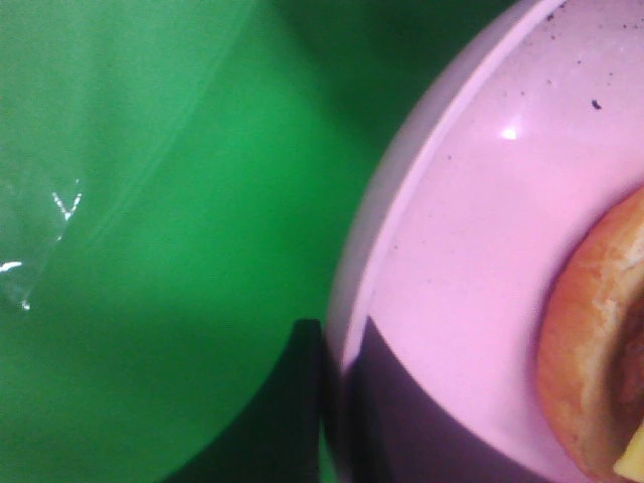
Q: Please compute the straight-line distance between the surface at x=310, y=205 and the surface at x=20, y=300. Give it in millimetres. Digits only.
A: 128
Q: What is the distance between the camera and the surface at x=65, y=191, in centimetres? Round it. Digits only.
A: 20
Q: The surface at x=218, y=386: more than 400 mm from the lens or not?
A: no
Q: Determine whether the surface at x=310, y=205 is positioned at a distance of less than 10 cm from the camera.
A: no
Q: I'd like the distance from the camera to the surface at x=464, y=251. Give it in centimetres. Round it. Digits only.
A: 13
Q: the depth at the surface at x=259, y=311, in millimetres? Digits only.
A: 247
